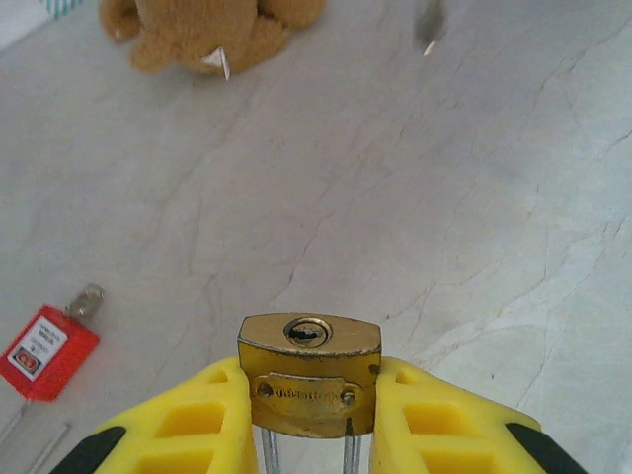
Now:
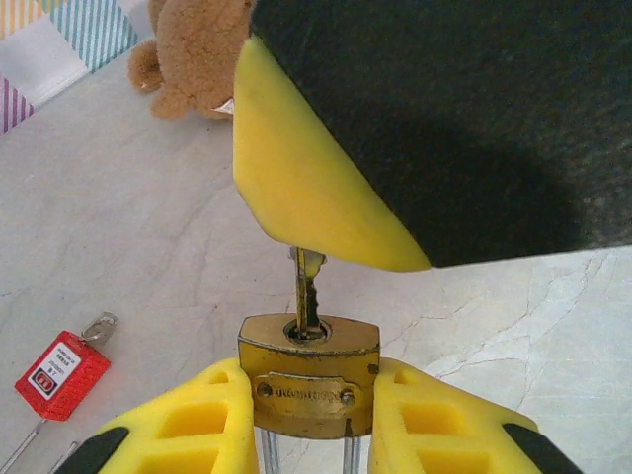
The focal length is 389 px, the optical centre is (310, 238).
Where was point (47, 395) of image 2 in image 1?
[31, 375]
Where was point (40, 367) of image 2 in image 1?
[21, 345]
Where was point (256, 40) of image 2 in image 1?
moved
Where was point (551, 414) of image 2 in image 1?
[572, 380]
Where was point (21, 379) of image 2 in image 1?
[1, 359]
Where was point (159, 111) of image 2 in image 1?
[138, 61]
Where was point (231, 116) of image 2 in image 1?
[220, 69]
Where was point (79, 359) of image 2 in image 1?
[65, 336]
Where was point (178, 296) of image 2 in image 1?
[170, 266]
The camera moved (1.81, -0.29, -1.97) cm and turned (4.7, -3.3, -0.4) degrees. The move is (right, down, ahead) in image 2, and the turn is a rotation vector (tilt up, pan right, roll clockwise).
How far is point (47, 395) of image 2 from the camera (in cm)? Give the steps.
Same point in image 1: (31, 375)
Lens distortion: small
Without the rotation = (31, 375) rotated by (-4.7, 3.3, 0.4) degrees = (54, 404)
Parallax in y = 404 − 395 = 9 px, too small to triangulate
Depth ≈ 24.8 cm
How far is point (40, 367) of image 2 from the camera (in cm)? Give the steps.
Same point in image 1: (21, 345)
Lens distortion: small
Without the rotation = (21, 345) rotated by (-4.7, 3.3, 0.4) degrees = (47, 373)
Parallax in x = 47 − 40 = 7 px, too small to triangulate
Depth ≈ 26.0 cm
